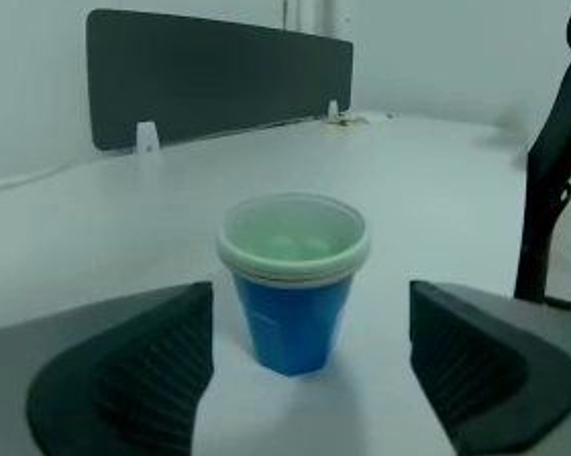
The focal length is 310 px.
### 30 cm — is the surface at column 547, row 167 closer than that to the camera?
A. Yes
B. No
B. No

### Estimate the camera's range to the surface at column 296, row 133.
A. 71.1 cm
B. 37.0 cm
A. 71.1 cm

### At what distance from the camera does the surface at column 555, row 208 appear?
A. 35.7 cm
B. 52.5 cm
B. 52.5 cm

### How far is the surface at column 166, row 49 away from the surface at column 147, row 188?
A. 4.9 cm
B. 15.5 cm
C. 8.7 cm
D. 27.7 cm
D. 27.7 cm

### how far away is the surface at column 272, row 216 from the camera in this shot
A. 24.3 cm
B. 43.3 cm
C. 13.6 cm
C. 13.6 cm

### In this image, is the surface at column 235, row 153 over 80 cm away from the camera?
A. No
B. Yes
A. No

